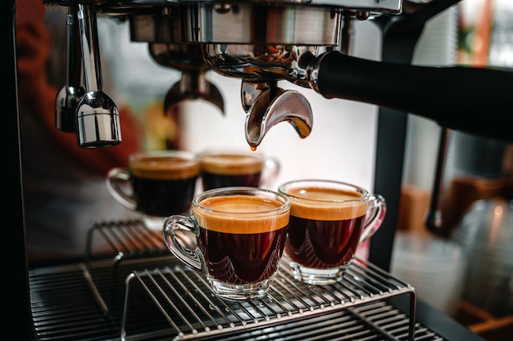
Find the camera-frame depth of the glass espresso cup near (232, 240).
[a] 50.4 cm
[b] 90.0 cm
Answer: a
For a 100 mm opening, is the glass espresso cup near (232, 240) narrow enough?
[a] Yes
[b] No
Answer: a
